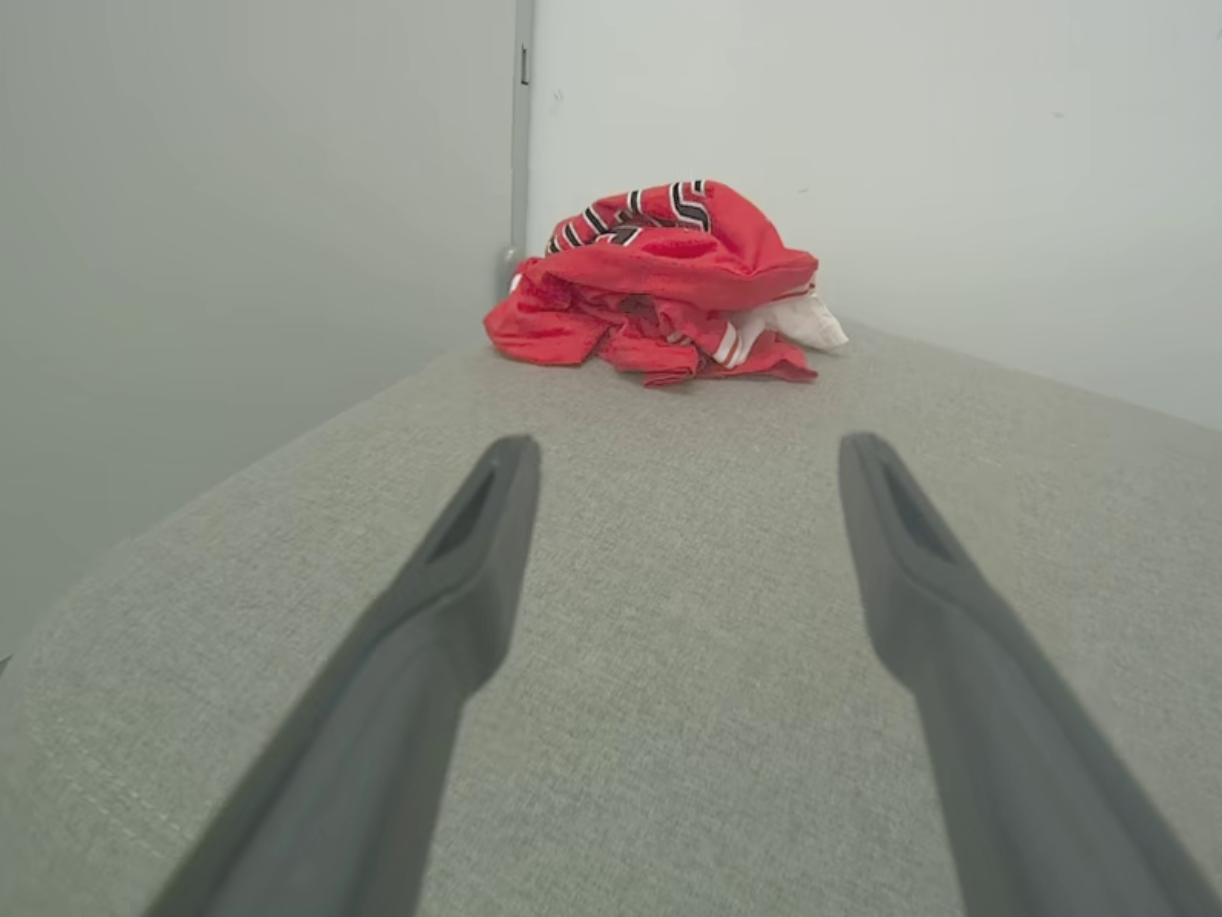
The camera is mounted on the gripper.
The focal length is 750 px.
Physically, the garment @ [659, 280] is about 184 mm in length.
